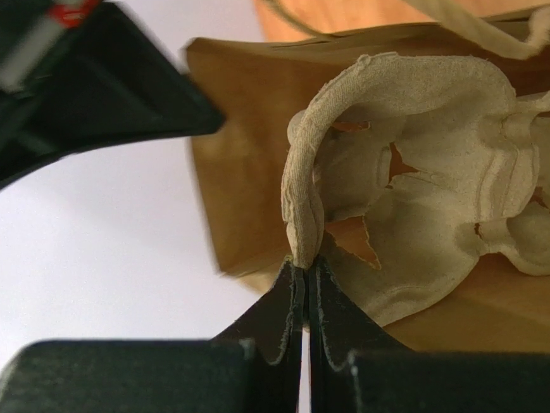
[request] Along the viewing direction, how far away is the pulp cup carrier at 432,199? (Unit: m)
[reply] The camera is 0.171 meters from the pulp cup carrier at 432,199.
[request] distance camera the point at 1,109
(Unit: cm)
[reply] About 15.7 centimeters from the camera.
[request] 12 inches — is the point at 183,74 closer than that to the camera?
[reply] Yes
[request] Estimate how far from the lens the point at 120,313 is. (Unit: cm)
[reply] That's 68.0 centimeters.
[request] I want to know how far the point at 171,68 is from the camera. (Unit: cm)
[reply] 19.5 centimeters, roughly.
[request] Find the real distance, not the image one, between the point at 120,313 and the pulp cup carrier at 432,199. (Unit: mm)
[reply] That's roughly 623 millimeters.
